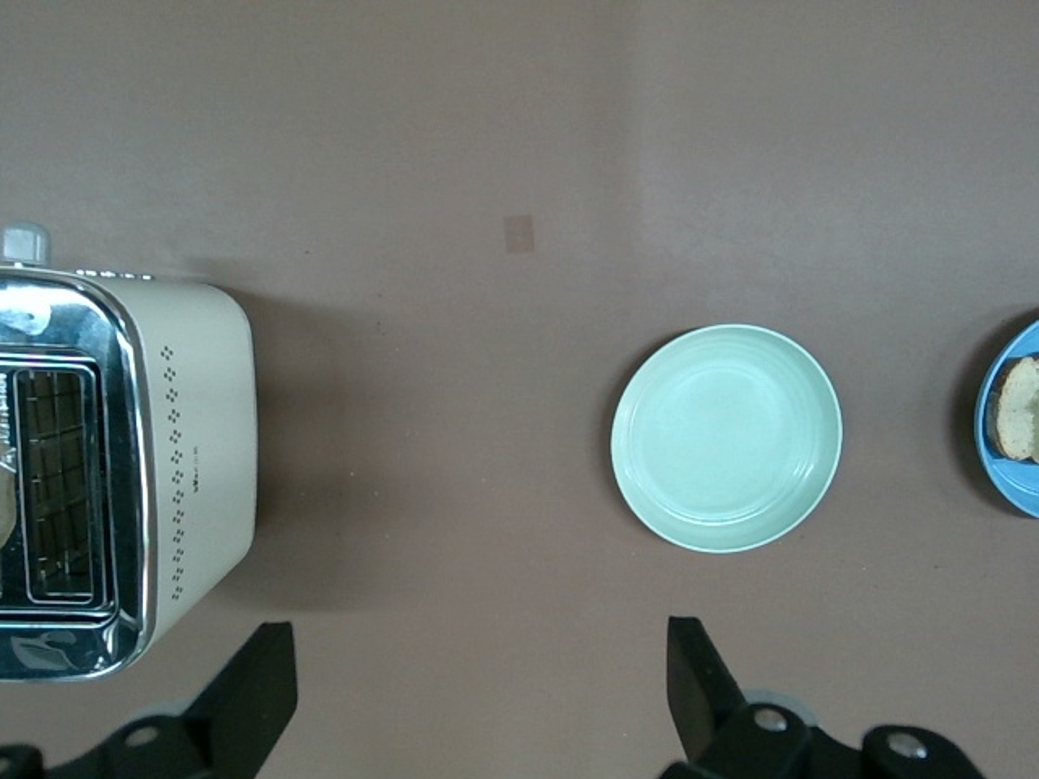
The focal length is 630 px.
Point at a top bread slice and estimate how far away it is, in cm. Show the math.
Location: (1012, 413)
Edges: (1013, 361), (1013, 458)
Span in the image = 458 - 361 = 97 px
Real span ≈ 8.6 cm
Depth = focal length * real span / span in the image = 630 * 8.6 / 97 = 55.9 cm
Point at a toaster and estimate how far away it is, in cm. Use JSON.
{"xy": [127, 380], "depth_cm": 35.4}
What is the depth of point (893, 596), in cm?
58.2
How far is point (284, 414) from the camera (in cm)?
54.1
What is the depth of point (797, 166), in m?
0.523
